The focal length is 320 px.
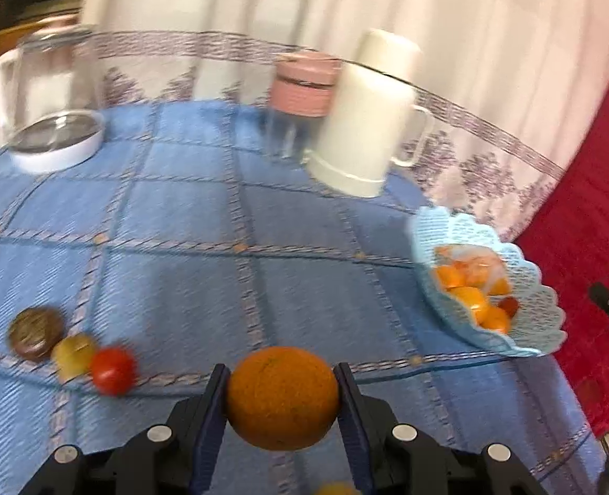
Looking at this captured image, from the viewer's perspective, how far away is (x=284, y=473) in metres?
0.14

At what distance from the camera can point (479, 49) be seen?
0.51 metres

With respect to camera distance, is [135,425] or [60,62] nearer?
[135,425]

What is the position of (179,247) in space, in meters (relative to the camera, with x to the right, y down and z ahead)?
(-0.107, -0.002, 0.263)

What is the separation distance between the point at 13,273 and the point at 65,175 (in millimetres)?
178

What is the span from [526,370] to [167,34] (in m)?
0.72

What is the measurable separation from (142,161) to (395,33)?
1.753ft

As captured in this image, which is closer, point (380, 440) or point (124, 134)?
point (380, 440)

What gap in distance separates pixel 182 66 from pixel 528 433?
2.347ft

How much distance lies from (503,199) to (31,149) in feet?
3.65

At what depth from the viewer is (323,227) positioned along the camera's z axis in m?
0.35

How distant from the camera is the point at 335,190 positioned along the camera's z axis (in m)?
0.45

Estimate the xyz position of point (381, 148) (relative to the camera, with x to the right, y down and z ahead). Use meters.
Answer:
(0.110, -0.142, 0.436)

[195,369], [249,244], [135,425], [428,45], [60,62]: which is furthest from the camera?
[428,45]

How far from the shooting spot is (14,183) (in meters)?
0.27

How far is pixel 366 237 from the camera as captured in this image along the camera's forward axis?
364 millimetres

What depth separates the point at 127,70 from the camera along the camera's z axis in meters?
0.46

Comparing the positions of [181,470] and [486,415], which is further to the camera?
[486,415]

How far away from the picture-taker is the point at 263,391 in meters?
0.09

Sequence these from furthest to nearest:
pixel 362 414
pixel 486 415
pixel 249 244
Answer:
pixel 249 244, pixel 486 415, pixel 362 414

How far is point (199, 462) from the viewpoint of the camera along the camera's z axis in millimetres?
60

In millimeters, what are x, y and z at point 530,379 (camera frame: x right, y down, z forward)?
(241, 127, 256)

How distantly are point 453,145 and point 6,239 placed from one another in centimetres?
89.6
